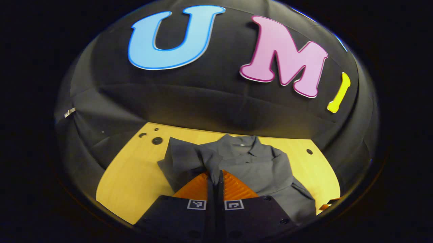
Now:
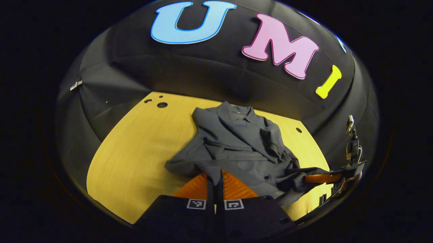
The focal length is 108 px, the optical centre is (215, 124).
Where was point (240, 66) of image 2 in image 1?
[240, 93]
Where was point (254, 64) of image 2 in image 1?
[257, 88]
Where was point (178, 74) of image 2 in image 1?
[170, 106]
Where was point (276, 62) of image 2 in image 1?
[284, 82]
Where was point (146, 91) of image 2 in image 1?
[141, 122]
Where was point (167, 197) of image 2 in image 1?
on the gripper
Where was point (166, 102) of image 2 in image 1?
[161, 136]
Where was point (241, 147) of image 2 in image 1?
hidden
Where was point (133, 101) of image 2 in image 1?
[129, 132]
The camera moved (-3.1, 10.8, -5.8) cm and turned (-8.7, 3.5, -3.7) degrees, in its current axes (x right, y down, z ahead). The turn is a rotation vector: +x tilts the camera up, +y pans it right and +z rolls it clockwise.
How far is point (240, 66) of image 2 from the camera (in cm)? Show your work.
In image 1: (240, 93)
Lens distortion: too large to triangulate
Depth by eye: about 39.2 cm
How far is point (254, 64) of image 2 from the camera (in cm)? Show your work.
In image 1: (257, 88)
Lens distortion: too large to triangulate
Depth by eye: about 37.3 cm
